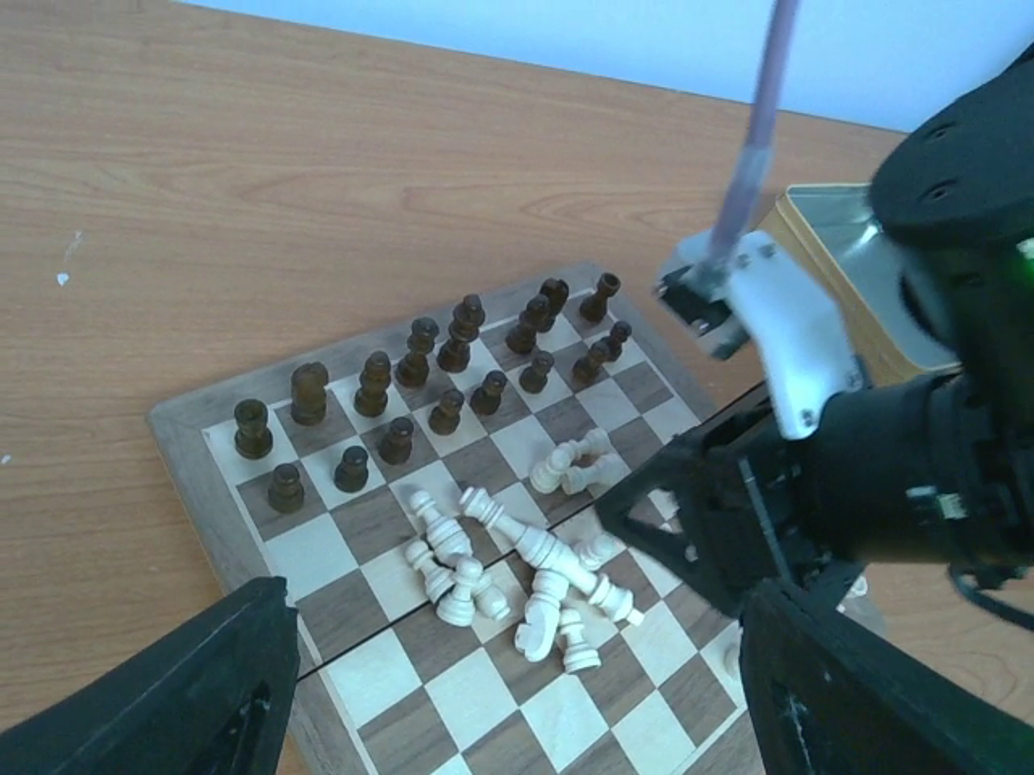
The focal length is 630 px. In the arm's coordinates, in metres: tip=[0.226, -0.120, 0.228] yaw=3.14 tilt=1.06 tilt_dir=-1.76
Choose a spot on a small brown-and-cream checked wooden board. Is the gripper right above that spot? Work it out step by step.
Small brown-and-cream checked wooden board: at (407, 693)
Going straight down, the gripper lands at: (369, 739)
Offset right in the picture: about 0.014 m
Offset up in the picture: about 0.017 m
Picture right, in the arm's axes = (cos(yaw), sin(yaw)) = (cos(3.14), sin(3.14)) = (-1.000, 0.002)
Picture up, in the arm's axes = (-sin(yaw), cos(yaw)) = (-0.002, -1.000)
Move = offset right * picture right + offset up * picture up = 0.014 * (-1.000, 0.002) + 0.017 * (-0.002, -1.000) = (-0.014, -0.017) m
New position = tip + move = (0.226, -0.120) + (-0.014, -0.017) = (0.212, -0.137) m
Distance to move = sqrt((-0.014)^2 + (-0.017)^2) = 0.022 m
Lined up (within 0.02 m)? 0.022 >= 0.02, so no
